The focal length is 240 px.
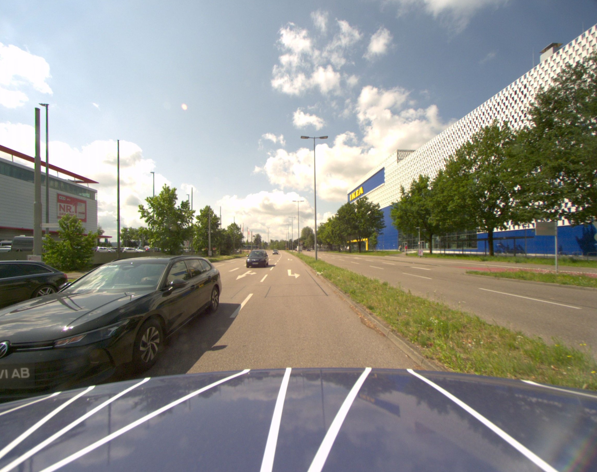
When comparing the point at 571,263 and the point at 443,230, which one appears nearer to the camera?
the point at 571,263

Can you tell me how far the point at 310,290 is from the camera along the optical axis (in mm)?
9289

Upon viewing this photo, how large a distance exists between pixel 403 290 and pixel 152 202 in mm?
32838

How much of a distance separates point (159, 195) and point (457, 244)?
58.0 metres

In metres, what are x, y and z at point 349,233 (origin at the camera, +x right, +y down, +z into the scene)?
(14.53, -0.71, 69.45)

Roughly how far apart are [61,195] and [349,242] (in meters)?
95.5

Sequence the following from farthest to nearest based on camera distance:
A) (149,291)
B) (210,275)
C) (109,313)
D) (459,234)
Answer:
(459,234)
(210,275)
(149,291)
(109,313)

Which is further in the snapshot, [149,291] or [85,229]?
[85,229]

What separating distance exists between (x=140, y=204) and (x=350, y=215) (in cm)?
4773

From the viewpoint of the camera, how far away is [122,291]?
4594 mm

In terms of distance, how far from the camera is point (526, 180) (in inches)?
881

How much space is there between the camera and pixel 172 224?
31221mm

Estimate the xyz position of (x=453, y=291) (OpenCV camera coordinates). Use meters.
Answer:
(5.81, 2.10, 9.03)

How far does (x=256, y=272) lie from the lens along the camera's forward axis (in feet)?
53.5

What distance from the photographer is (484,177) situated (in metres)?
26.3

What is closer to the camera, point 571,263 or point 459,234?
point 571,263

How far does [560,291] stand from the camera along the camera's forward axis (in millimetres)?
9507

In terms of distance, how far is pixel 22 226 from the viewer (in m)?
63.5

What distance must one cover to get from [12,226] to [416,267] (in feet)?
316

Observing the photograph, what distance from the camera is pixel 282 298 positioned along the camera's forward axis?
26.1 feet

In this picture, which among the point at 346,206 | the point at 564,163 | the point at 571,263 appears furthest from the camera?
the point at 346,206

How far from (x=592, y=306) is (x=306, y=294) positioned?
8.18m

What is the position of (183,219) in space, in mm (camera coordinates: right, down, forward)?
(-15820, -2205, 31685)
